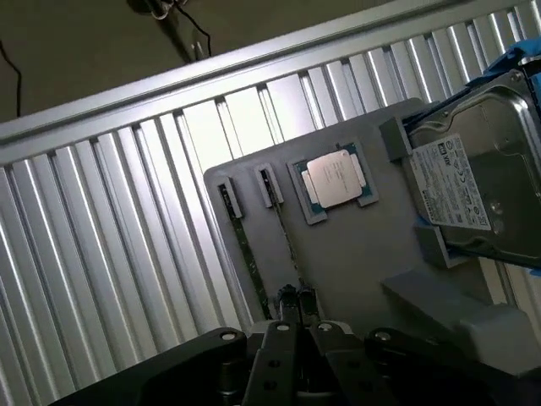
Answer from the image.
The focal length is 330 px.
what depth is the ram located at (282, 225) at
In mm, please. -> 288mm
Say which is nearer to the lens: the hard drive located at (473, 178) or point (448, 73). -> the hard drive located at (473, 178)
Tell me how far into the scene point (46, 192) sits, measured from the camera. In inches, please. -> 11.6in
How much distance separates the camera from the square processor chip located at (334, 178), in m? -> 0.279m
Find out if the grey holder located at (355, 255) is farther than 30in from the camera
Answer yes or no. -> no
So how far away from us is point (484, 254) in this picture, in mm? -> 217mm
